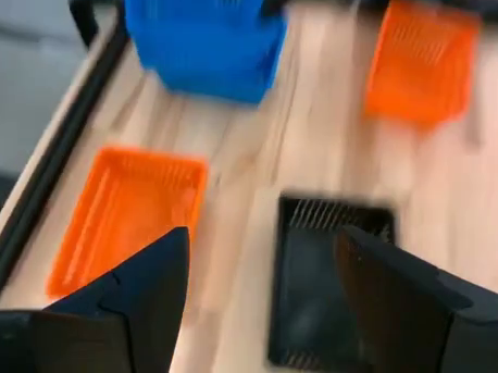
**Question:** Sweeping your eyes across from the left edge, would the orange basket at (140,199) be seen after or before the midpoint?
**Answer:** before

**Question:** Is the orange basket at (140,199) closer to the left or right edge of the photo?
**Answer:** left

